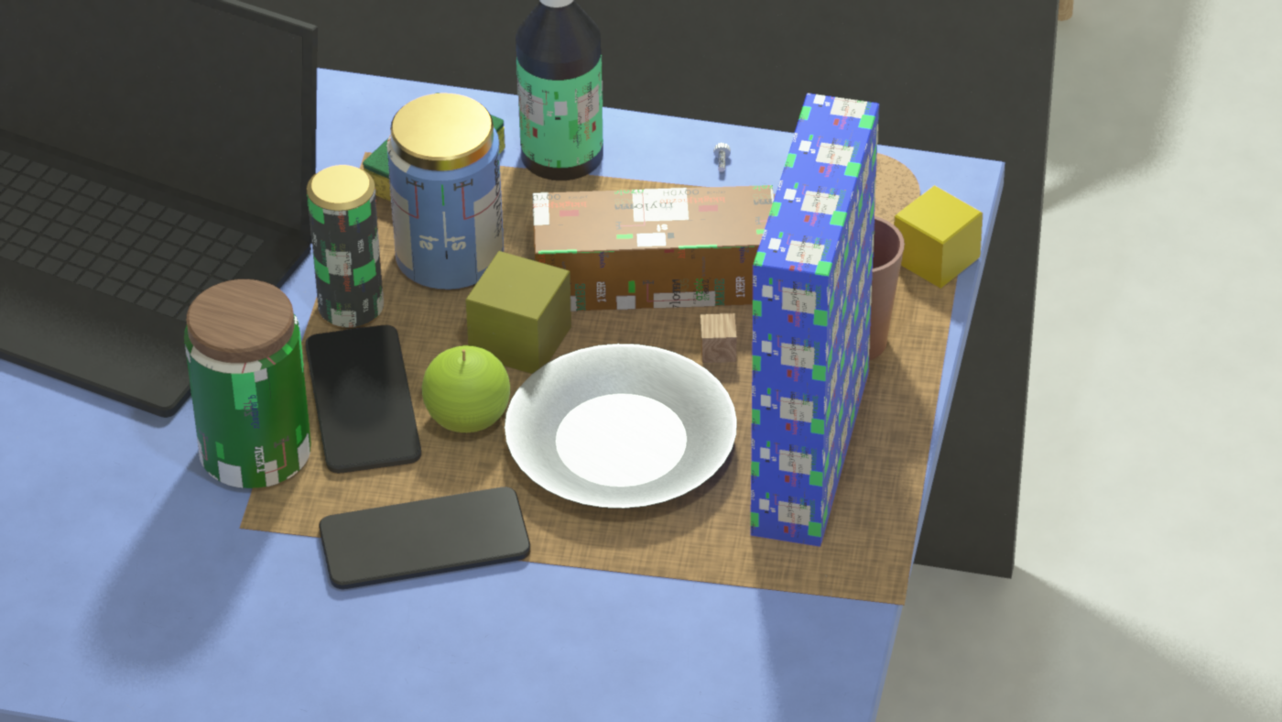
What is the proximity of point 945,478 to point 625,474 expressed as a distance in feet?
3.085

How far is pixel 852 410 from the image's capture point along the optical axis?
3.012 metres

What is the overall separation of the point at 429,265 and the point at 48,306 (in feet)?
1.013

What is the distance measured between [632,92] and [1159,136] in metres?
1.024

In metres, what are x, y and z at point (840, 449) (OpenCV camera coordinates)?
(0.152, 0.067, 2.974)

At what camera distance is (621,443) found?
302.3cm

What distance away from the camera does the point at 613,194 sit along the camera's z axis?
10.302 feet

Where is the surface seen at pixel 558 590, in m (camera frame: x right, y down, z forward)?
(-0.062, 0.172, 2.918)

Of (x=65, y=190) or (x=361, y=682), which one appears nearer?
(x=361, y=682)

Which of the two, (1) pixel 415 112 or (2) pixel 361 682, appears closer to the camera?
(2) pixel 361 682

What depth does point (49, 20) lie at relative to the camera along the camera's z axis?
318.9 centimetres

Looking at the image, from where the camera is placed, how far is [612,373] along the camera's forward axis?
3068 mm

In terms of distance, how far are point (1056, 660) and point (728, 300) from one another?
893 millimetres

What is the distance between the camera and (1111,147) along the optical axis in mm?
4441

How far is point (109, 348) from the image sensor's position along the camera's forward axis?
3.096 m

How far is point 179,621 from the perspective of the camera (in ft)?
9.515

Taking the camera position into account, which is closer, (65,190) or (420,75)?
(65,190)
